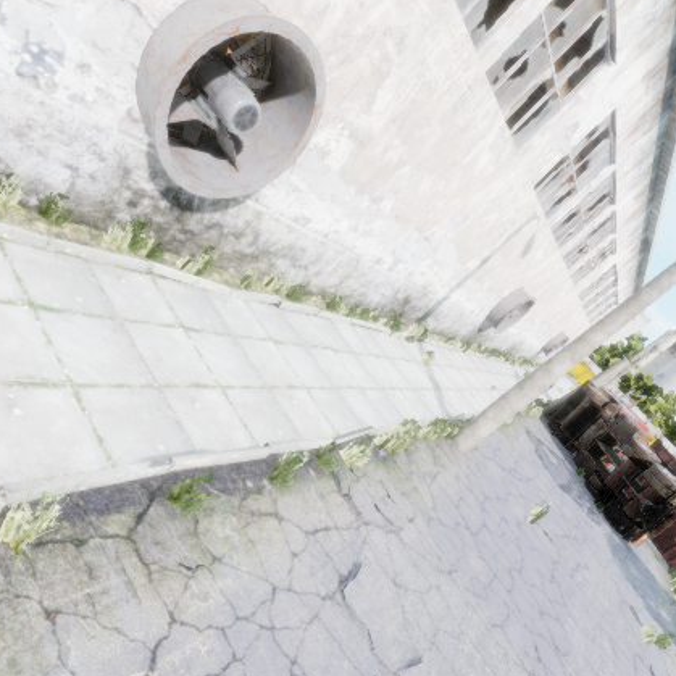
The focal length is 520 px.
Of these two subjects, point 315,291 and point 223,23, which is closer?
point 223,23

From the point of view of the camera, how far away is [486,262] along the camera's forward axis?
55.2 feet

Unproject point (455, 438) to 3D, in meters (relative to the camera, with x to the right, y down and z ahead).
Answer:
(2.73, 2.34, 11.73)

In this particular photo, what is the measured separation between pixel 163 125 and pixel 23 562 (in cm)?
440

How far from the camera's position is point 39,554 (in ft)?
11.2

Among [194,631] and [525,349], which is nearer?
[194,631]

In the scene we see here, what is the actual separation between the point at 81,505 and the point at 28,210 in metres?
4.01

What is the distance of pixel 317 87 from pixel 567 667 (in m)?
9.19

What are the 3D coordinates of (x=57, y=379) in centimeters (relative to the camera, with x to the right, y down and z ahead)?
(-249, 39, 461)

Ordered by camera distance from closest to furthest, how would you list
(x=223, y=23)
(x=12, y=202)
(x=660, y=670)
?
1. (x=223, y=23)
2. (x=12, y=202)
3. (x=660, y=670)

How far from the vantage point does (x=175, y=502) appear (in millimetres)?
4549

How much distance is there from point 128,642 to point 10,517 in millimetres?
1172

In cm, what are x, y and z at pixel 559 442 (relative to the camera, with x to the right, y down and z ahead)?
(1015, 488, 2325)

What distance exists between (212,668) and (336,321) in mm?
8535

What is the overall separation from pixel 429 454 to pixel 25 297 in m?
7.52

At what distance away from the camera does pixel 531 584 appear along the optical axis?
912cm

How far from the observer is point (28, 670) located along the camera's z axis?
9.45 ft

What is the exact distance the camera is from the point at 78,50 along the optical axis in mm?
5341

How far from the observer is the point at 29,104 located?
17.8 ft

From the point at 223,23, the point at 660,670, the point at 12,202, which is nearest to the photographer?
the point at 223,23

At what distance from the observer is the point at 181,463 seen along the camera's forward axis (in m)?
4.81

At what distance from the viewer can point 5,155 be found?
5.67 meters
